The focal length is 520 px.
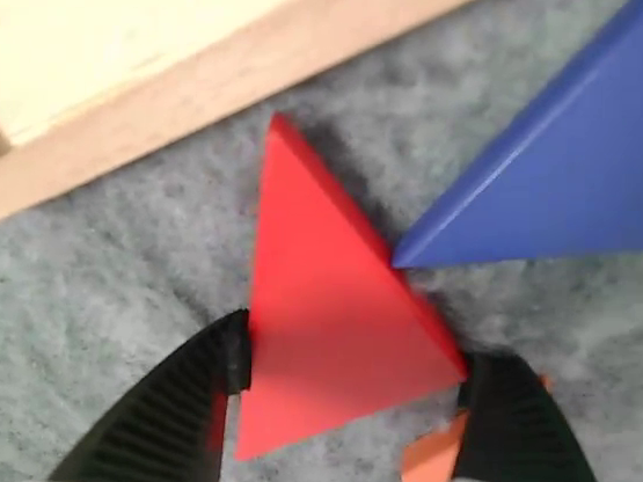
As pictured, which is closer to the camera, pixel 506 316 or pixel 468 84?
pixel 468 84

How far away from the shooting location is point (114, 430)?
8.5cm

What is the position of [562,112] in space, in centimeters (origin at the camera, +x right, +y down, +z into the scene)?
(3.6, -1.9, 7.9)

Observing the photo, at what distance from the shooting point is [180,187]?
10.5 cm

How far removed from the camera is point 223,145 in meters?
0.10

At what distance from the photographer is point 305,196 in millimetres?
88

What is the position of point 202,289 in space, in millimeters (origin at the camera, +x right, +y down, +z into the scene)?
(-27, 11, 118)

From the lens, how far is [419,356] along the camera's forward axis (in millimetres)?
106

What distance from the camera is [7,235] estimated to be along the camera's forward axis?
117 mm

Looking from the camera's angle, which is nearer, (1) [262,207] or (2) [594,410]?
(1) [262,207]

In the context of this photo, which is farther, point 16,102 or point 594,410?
point 594,410

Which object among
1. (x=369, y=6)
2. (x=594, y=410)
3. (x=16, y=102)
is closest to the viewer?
(x=369, y=6)

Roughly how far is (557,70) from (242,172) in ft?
0.18

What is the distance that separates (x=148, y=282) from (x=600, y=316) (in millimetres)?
96

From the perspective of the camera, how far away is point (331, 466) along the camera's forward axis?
0.479ft

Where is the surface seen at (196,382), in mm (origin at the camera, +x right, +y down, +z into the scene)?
(-24, 27, 98)

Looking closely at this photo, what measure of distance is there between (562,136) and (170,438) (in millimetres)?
79

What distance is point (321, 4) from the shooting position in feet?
0.25

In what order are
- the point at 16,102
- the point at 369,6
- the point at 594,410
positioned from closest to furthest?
the point at 369,6 < the point at 16,102 < the point at 594,410

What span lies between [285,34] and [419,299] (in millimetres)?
55

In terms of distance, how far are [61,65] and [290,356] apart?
70mm

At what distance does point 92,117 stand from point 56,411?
0.330ft

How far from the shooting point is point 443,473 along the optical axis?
12.8 cm
